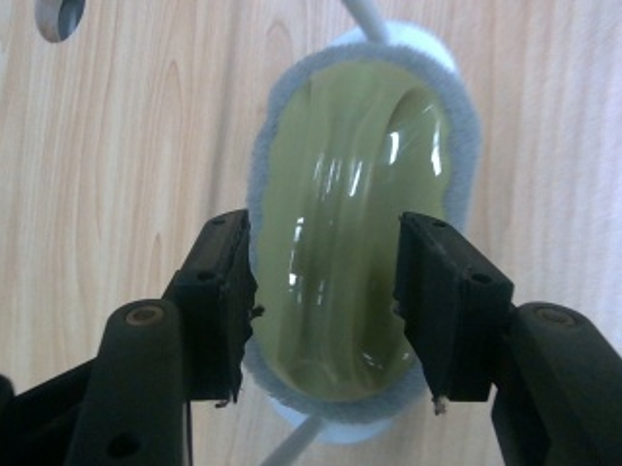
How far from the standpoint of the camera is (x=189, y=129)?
22.8 centimetres

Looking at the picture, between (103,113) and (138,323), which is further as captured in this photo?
(103,113)

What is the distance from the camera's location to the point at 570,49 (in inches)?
6.38

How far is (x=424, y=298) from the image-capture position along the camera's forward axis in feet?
0.296

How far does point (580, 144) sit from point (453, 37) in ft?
0.212

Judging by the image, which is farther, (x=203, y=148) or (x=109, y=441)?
(x=203, y=148)

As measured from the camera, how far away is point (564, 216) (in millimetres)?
163

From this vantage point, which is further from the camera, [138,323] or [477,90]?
[477,90]

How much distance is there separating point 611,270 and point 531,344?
4.64 inches

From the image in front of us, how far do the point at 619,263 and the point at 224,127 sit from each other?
181 millimetres

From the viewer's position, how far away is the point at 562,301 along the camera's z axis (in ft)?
0.538

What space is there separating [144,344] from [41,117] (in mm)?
281

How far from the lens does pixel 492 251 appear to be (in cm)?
17.3

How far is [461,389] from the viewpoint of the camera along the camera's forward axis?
79 millimetres

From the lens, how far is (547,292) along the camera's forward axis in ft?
0.544

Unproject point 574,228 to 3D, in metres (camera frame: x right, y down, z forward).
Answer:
(0.098, -0.002, 0.162)

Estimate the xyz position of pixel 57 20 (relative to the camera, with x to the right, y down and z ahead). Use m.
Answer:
(-0.175, -0.147, 0.279)
